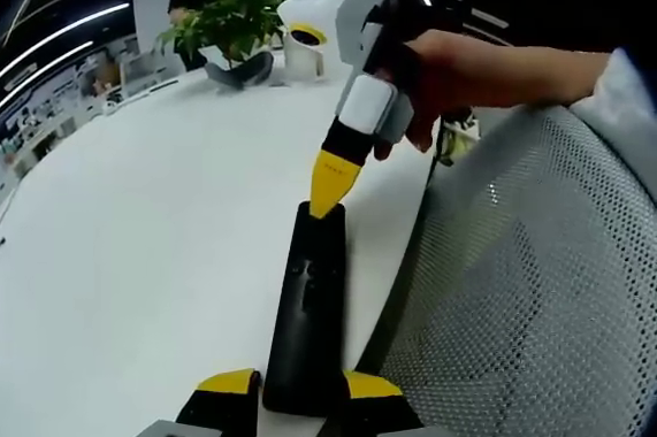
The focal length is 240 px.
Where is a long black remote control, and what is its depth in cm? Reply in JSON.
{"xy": [303, 385], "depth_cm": 11.0}
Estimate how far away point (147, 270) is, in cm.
17.3
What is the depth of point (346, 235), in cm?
19.2
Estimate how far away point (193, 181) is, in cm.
24.5
